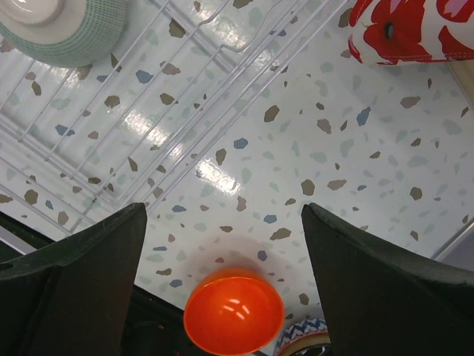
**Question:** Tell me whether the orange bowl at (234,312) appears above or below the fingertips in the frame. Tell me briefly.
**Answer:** The orange bowl at (234,312) appears below the fingertips in the frame.

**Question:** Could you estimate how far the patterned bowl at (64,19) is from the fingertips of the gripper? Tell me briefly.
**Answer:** roughly 19.5 centimetres

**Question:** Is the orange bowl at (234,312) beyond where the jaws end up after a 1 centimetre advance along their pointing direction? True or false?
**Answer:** true

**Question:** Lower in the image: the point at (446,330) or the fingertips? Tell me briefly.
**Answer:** The point at (446,330) is lower in the image.

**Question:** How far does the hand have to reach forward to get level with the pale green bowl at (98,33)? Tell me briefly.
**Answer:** Roughly 16.8 centimetres.

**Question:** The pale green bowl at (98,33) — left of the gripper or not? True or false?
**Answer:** true

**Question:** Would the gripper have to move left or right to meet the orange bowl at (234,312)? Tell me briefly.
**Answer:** My answer: right.

